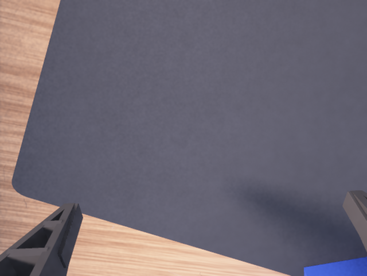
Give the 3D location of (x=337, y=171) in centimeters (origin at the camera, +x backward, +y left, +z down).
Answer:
(-18.8, -9.2, 2.0)

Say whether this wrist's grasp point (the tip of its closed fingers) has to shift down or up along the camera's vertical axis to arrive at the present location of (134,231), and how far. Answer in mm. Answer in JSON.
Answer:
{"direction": "down", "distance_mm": 38}

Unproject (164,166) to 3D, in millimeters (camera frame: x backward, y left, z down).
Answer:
(-182, 11, 16)

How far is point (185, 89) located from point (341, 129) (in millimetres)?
89

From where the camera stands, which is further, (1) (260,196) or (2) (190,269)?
(2) (190,269)

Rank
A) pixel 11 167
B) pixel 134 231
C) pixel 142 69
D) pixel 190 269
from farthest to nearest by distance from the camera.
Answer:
pixel 190 269, pixel 134 231, pixel 11 167, pixel 142 69

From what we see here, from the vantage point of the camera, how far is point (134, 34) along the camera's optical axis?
0.452ft

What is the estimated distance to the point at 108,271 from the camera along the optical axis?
0.794 feet

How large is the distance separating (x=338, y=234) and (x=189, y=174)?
0.12 meters

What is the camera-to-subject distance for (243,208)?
8.06 inches

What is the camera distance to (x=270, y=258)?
23.8 cm

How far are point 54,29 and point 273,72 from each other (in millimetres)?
101

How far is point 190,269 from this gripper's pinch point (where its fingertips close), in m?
0.14

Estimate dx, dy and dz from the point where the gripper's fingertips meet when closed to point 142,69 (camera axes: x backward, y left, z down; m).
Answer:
(-0.021, 0.031, -0.059)

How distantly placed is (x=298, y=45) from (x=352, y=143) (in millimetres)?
71

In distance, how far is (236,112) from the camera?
162mm

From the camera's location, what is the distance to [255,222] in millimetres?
213

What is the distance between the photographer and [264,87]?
15.4 cm

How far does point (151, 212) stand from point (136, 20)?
12.1 cm

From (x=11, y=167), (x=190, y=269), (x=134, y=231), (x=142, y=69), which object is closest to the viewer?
(x=142, y=69)

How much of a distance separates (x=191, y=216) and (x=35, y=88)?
0.12 m

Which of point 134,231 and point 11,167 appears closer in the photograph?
point 11,167

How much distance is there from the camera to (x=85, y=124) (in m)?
0.16

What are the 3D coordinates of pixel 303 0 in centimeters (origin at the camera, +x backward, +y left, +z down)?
(-13.1, -5.0, -5.8)

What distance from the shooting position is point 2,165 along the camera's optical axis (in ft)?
0.59

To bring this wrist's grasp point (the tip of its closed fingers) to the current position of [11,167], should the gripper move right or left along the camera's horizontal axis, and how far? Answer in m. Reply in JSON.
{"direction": "left", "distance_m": 0.111}

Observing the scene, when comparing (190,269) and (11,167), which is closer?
(11,167)
